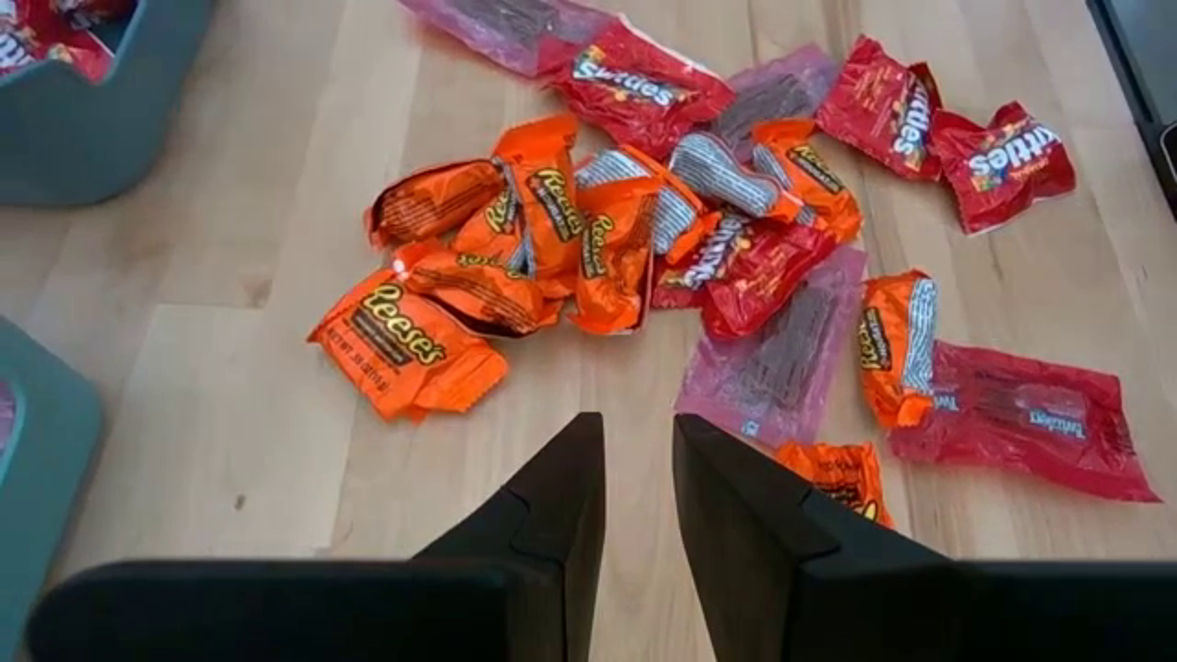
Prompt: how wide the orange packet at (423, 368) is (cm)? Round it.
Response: approximately 4cm

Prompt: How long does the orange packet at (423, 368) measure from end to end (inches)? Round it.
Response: approximately 3in

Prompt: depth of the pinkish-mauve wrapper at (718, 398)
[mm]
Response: approximately 262mm

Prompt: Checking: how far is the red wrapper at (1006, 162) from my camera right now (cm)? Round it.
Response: approximately 31cm

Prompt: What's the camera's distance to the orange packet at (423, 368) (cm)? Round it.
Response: approximately 24cm

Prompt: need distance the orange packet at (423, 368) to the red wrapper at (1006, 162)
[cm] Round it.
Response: approximately 31cm

